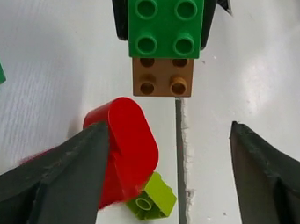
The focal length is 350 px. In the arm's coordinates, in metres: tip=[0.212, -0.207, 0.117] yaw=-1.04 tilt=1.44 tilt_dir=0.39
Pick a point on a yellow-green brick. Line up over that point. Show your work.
Yellow-green brick: pixel (151, 201)
Where the gripper would land: (36, 184)
Error right in the picture ≈ 0.081 m
Error up in the picture ≈ -0.004 m
Picture right, in the arm's axes = (cos(yaw), sin(yaw)) = (cos(-1.04), sin(-1.04)) = (0.506, -0.862)
Picture up, in the arm's axes = (-sin(yaw), cos(yaw)) = (0.862, 0.506)
Move = error right × picture right + error up × picture up = 0.081 × (0.506, -0.862) + (-0.004) × (0.862, 0.506) = (0.038, -0.072) m
New position = tip + move = (0.212, -0.207) + (0.038, -0.072) = (0.250, -0.279) m
Distance to move = √(0.038² + (-0.072)²) = 0.081 m
Lined up already (within 0.02 m)? 0.081 ≥ 0.02, so no
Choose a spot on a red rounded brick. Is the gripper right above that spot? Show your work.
Red rounded brick: pixel (126, 143)
Where the gripper would land: (36, 184)
Error right in the picture ≈ 0.048 m
Error up in the picture ≈ 0.033 m
Picture right, in the arm's axes = (cos(yaw), sin(yaw)) = (cos(-1.04), sin(-1.04)) = (0.506, -0.862)
Picture up, in the arm's axes = (-sin(yaw), cos(yaw)) = (0.862, 0.506)
Move = error right × picture right + error up × picture up = 0.048 × (0.506, -0.862) + 0.033 × (0.862, 0.506) = (0.053, -0.025) m
New position = tip + move = (0.212, -0.207) + (0.053, -0.025) = (0.265, -0.232) m
Distance to move = √(0.053² + (-0.025)²) = 0.059 m
Lined up (within 0.02 m)? 0.059 ≥ 0.02, so no
